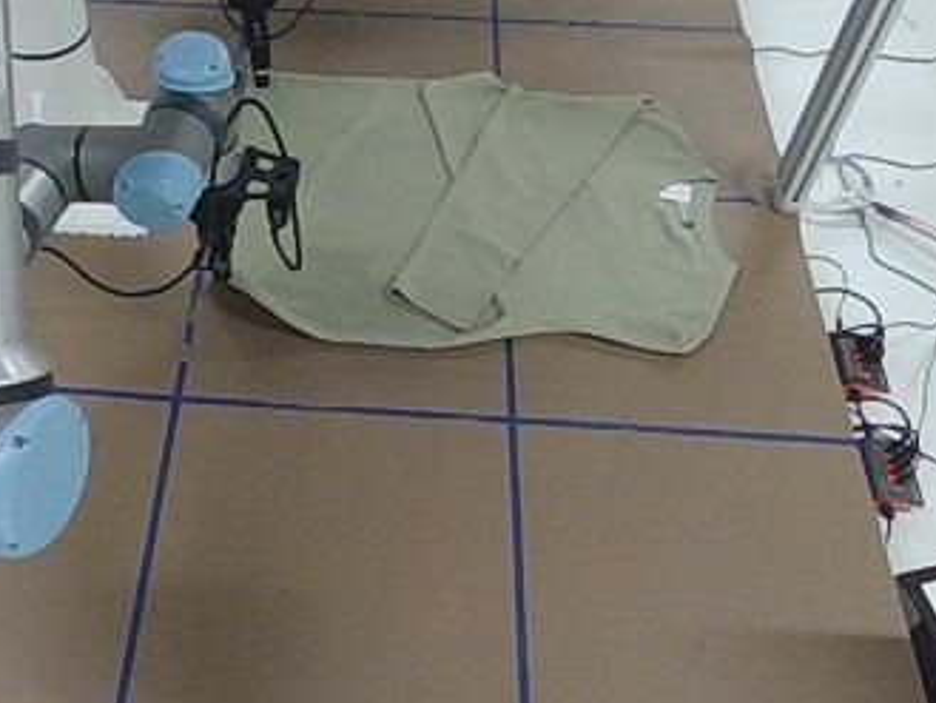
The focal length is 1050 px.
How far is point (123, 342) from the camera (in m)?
1.305
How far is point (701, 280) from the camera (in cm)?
135.8
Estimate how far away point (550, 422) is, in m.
1.234
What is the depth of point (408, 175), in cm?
148.1
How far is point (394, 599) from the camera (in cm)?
110.3
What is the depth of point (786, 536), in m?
1.151
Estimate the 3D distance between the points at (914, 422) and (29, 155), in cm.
111.9
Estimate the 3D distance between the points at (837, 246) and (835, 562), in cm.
63.7
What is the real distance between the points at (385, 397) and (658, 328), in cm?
34.9
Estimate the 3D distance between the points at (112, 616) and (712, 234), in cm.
93.3
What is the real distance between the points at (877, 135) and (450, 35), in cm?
70.9
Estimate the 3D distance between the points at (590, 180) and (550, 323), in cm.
28.7
